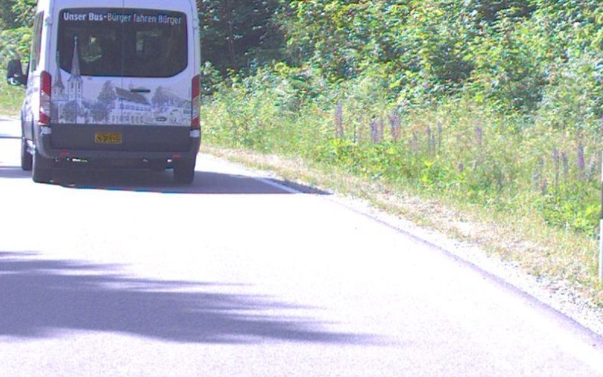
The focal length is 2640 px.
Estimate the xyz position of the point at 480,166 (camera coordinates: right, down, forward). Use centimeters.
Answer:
(234, -28, 3437)

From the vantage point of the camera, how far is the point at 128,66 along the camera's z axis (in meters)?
31.4

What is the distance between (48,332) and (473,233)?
8.91m

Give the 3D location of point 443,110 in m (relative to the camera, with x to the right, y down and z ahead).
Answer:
(2.32, -1.26, 43.16)

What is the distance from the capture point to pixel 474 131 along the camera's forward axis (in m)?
36.1

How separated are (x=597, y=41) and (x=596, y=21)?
610 millimetres

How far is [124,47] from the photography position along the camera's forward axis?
103 ft

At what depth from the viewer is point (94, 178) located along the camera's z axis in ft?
110

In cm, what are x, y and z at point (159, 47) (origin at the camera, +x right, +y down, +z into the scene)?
(-169, -166, 3130)

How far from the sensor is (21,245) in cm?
2225

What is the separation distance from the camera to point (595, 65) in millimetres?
38047

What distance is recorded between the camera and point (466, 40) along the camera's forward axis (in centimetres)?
4455

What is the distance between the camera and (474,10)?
4690 cm

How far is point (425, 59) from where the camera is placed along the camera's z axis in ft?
157

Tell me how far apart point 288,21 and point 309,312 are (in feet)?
148
